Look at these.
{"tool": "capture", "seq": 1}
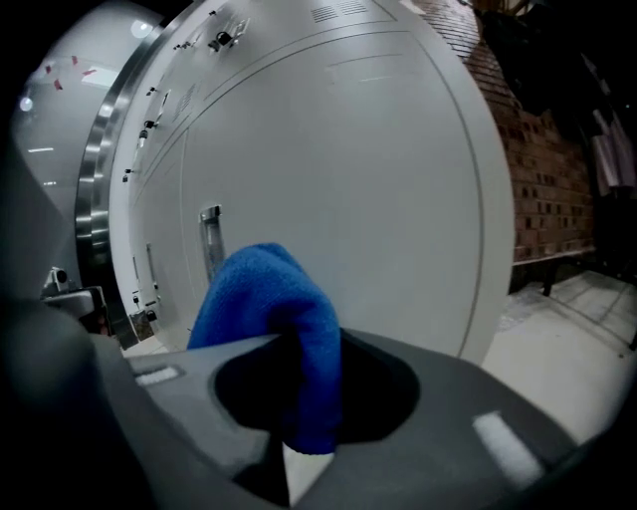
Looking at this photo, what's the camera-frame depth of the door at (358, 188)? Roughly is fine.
About 9 cm
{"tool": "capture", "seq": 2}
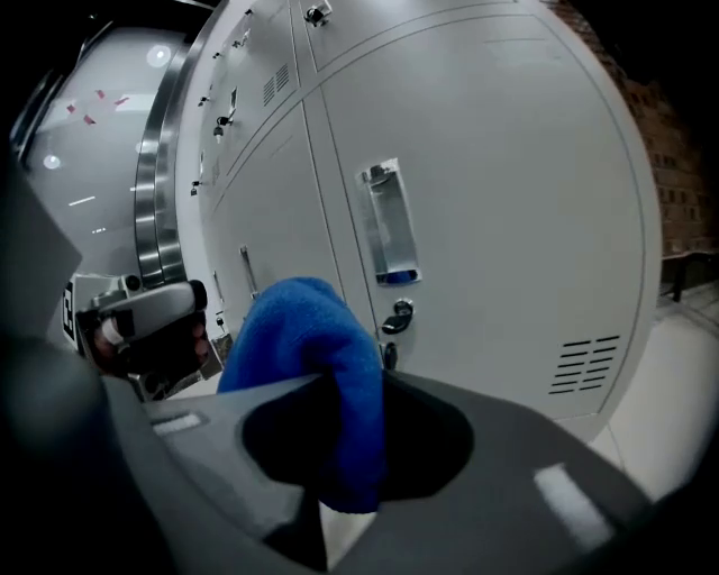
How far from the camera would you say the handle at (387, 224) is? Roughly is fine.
About 14 cm
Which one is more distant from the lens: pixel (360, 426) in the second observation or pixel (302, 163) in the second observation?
Pixel (302, 163) in the second observation
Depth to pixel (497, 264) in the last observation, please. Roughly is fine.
About 11 cm
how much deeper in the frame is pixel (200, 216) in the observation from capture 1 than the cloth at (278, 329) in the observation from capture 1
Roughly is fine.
About 6 cm
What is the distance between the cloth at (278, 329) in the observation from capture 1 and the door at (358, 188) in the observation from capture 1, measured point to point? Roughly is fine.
About 10 cm
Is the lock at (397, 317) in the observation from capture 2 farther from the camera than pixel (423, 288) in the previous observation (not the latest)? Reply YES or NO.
YES
